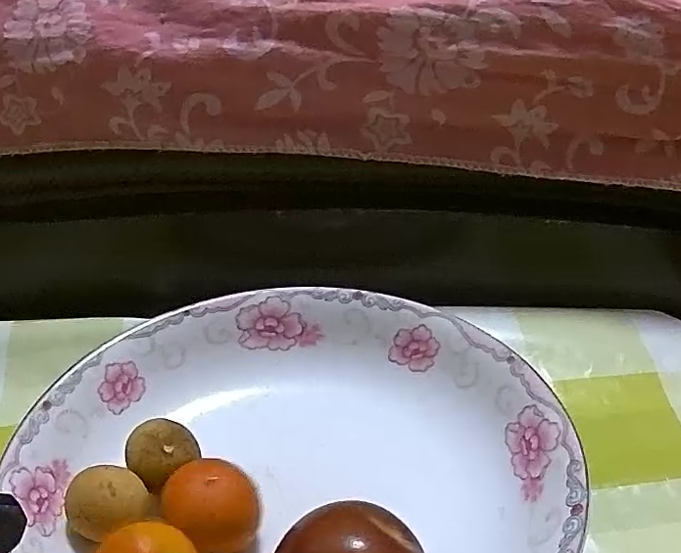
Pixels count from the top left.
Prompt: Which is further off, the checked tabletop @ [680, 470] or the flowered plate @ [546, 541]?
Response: Depth comparison of the checked tabletop @ [680, 470] and the flowered plate @ [546, 541]: the farther is the checked tabletop.

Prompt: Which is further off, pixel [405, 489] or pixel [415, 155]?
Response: Depth comparison of pixel [405, 489] and pixel [415, 155]: the farther is pixel [415, 155].

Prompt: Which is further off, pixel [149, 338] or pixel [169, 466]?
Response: Depth comparison of pixel [149, 338] and pixel [169, 466]: the farther is pixel [149, 338].

